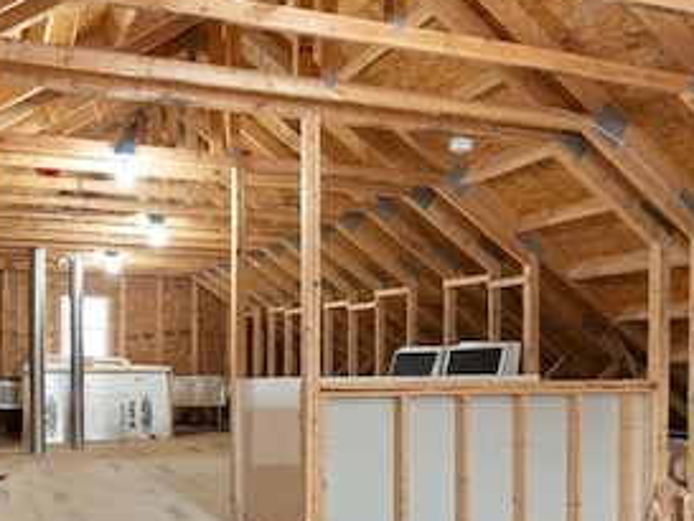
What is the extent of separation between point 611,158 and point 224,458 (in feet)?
15.0

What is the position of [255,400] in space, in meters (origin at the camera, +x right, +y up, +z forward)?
(-0.57, -0.85, 4.39)

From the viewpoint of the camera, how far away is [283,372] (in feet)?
33.3

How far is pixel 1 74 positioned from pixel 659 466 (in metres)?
4.23

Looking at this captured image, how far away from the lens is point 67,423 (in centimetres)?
778

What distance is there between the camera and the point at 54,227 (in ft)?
21.9

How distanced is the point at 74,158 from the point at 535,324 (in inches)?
135

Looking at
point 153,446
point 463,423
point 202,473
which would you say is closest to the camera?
point 463,423

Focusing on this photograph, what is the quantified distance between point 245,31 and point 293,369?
18.4 ft

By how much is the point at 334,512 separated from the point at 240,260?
5.18 ft

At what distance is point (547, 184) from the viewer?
512cm

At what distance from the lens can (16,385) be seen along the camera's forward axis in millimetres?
8440

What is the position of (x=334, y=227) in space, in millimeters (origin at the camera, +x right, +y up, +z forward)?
(-161, 278, 6976)

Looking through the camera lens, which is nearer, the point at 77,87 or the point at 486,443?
the point at 77,87

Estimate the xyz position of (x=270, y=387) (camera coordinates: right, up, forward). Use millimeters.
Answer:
(-469, -768, 4356)

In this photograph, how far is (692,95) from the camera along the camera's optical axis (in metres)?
3.80

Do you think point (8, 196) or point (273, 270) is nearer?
point (8, 196)

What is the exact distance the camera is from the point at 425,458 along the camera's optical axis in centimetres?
398

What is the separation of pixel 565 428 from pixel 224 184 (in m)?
2.84

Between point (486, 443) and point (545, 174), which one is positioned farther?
point (545, 174)

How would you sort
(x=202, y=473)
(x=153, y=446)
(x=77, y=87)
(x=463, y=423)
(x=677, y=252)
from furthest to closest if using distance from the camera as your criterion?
(x=153, y=446) > (x=202, y=473) > (x=677, y=252) > (x=463, y=423) > (x=77, y=87)

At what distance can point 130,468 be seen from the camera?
20.9 feet

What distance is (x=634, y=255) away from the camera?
5.17 meters
